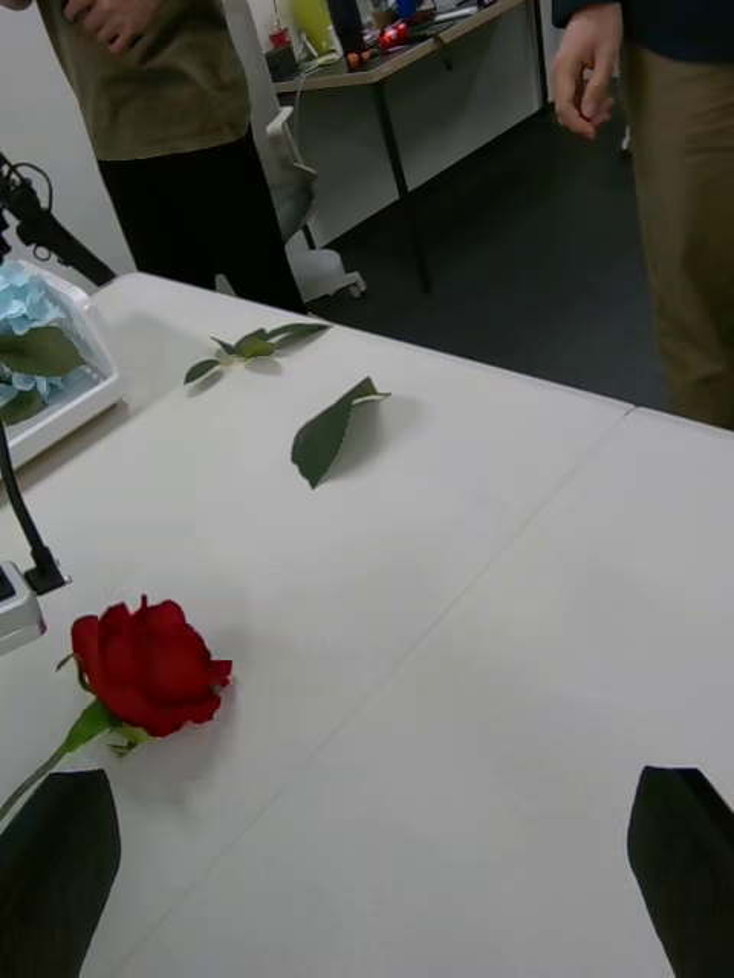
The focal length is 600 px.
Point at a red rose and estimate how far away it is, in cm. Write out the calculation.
Location: (147, 667)
Edges: (102, 615), (204, 724)
Size in pixels = sqrt((204 - 102)^2 + (724 - 615)^2) = 149 px
Actual size ≈ 8.3 cm
Depth = focal length * actual size / size in pixels = 600 * 8.3 / 149 = 33.4 cm
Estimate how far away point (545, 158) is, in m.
2.78
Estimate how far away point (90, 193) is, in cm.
202.6
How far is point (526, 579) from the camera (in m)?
0.34
